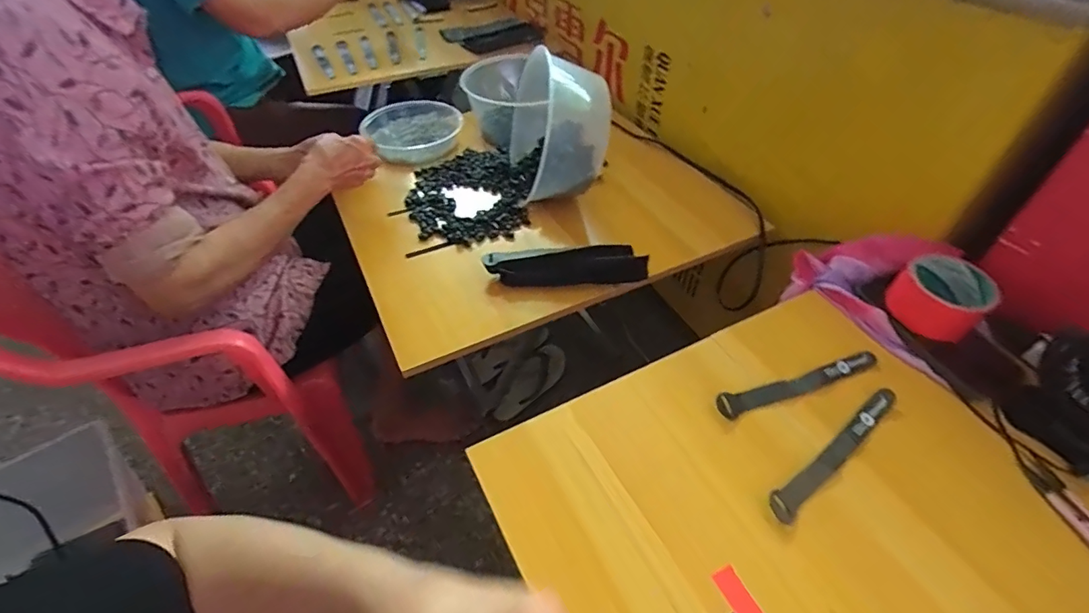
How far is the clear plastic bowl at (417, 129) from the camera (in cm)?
96.9
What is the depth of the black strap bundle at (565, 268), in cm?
67.6
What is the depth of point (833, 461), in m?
0.47
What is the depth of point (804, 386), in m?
0.51
